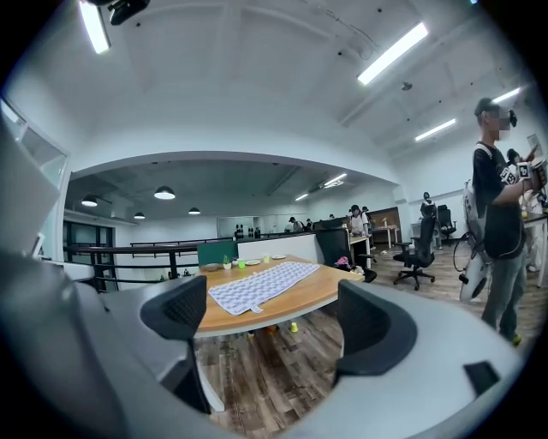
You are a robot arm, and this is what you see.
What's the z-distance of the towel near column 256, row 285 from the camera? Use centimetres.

Depth: 67.3 centimetres.

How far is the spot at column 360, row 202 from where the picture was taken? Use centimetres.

Around 441.6 centimetres.

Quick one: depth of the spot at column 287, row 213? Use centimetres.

The depth is 585.3 centimetres.

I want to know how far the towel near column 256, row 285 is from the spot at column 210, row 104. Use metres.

roughly 2.462 metres

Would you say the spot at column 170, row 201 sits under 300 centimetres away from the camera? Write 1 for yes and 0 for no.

0

